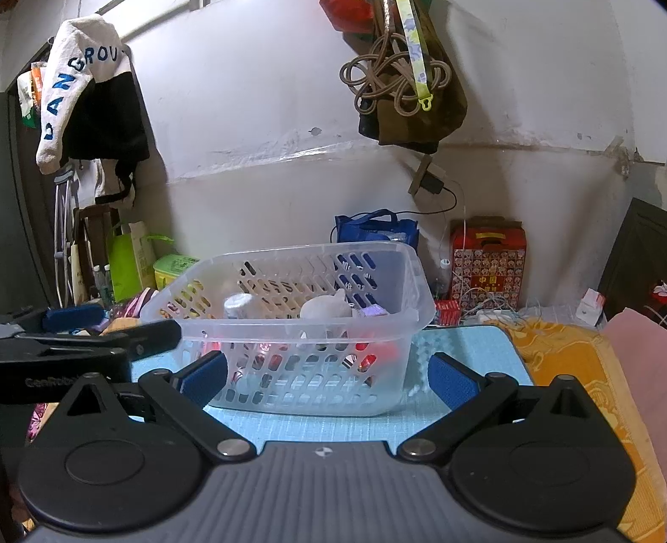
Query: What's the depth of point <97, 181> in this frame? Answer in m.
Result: 1.004 meters from the camera.
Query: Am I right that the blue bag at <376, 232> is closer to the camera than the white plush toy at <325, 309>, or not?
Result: No
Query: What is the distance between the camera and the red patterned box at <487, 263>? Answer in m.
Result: Looks like 0.942 meters.
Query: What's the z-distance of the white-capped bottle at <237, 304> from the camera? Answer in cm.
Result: 37.9 centimeters.
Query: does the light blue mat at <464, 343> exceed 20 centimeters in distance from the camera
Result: Yes
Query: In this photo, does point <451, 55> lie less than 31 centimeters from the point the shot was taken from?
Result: No
